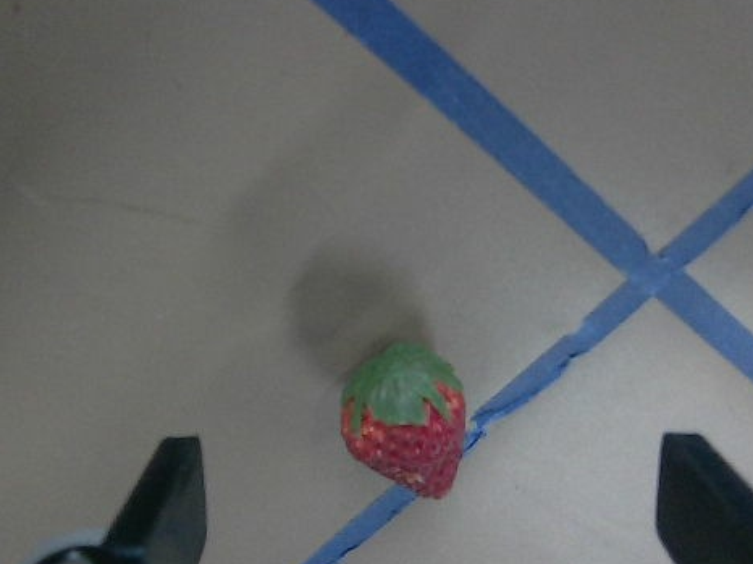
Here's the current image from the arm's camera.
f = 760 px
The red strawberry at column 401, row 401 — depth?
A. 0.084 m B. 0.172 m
B. 0.172 m
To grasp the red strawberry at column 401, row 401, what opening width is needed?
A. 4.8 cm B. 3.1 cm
B. 3.1 cm
